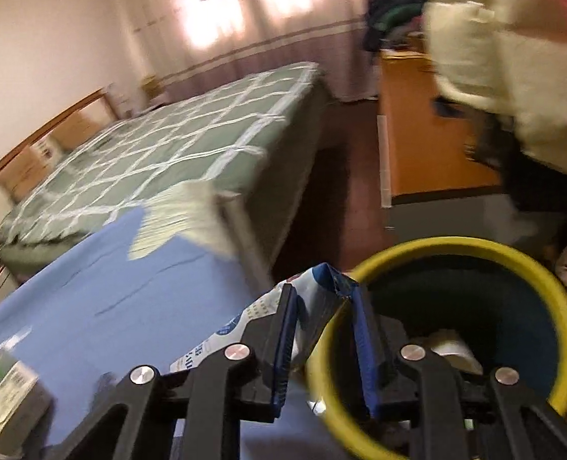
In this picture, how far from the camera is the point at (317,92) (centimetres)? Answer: 177 cm
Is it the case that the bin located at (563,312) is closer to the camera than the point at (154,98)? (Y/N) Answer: Y
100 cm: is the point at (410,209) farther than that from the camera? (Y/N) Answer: N
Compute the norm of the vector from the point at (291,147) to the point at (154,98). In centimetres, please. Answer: 272 cm
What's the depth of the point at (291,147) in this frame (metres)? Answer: 1.31 m
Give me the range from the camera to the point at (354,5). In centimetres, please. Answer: 213 cm
